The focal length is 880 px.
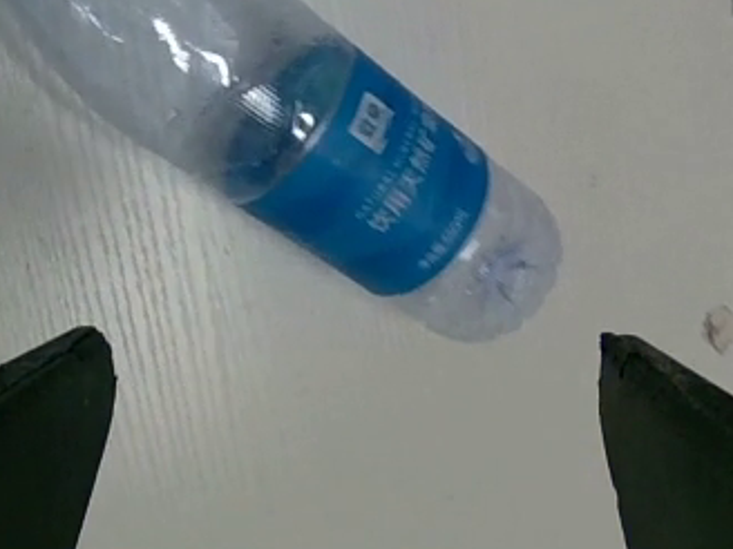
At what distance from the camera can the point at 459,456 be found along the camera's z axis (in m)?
0.382

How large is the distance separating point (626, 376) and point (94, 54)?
0.179 m

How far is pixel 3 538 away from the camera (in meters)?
0.110

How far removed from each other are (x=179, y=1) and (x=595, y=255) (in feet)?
0.749

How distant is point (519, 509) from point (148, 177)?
230mm

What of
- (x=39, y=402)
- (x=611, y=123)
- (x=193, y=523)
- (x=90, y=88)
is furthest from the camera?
(x=611, y=123)

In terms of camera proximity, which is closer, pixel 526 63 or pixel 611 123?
pixel 526 63

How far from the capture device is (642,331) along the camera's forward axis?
417 mm

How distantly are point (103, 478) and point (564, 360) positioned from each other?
0.205 metres

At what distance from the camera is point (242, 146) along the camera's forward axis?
25.6 cm

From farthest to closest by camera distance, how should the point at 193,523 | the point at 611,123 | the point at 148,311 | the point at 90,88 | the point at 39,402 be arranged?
1. the point at 611,123
2. the point at 193,523
3. the point at 148,311
4. the point at 90,88
5. the point at 39,402

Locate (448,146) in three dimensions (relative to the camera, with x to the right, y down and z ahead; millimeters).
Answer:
(26, -41, 279)

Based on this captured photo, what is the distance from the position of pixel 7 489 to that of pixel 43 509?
0.039 feet

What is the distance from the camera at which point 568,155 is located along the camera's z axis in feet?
1.225

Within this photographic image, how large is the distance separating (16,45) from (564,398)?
0.891 ft

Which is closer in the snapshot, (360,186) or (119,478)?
(360,186)

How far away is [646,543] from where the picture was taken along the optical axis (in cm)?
12.0

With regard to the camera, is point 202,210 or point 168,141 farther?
point 202,210

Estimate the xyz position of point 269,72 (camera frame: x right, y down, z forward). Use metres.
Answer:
(-0.027, -0.057, 0.248)

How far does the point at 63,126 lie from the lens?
0.912 feet

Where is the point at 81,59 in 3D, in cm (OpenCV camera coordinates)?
(-8.0, -6.0, 24.5)

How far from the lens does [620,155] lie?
15.20 inches

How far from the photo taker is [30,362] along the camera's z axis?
12.5 cm
